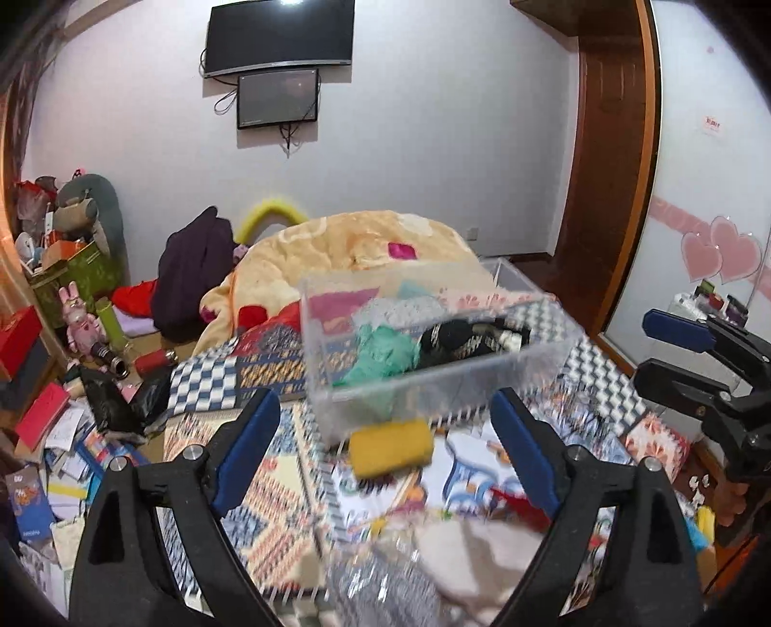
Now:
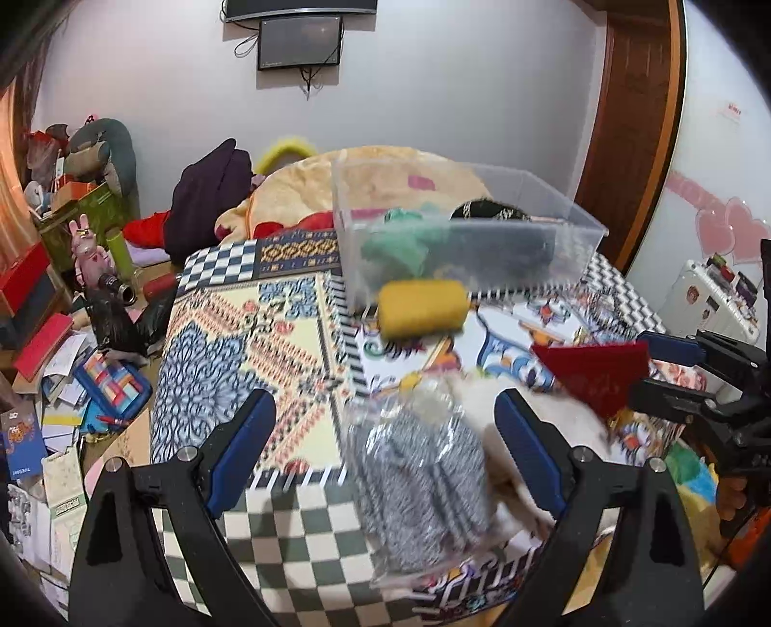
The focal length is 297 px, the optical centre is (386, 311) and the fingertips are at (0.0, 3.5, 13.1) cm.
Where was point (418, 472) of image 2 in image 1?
[381, 605]
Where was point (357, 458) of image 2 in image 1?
[336, 590]
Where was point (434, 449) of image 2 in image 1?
[393, 588]
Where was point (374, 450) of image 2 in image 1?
[348, 587]
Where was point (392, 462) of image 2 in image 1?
[361, 597]
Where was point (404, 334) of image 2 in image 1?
[374, 475]
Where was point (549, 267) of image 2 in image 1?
[524, 370]
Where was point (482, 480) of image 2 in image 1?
[433, 607]
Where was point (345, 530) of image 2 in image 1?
out of view
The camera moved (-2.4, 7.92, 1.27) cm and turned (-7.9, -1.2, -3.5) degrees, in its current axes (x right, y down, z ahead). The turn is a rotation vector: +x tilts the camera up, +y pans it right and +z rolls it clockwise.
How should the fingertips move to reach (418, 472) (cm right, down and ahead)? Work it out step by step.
Same point in image 1: (381, 605)
Lens distortion: too large to triangulate
Depth by eye: about 11.5 cm
Right of the camera: about 1.4 cm
Down from the camera: about 7.0 cm
From the fingertips = (right, down, depth) - fingertips = (1.4, 7.0, 11.5) - (0.0, 3.5, 13.1) = (1.4, 3.5, -1.6) cm
Is that point where the fingertips would close? no
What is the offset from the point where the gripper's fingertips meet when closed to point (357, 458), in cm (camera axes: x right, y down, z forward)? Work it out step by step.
Same point in image 1: (336, 590)
Lens distortion: too large to triangulate
Depth by eye: about 12.8 cm
Right of the camera: about -1.4 cm
Down from the camera: about 7.0 cm
From the fingertips = (right, down, depth) - fingertips = (-1.4, 7.0, 12.8) - (0.0, 3.5, 13.1) = (-1.4, 3.5, -0.3) cm
Is that point where the fingertips would close? no
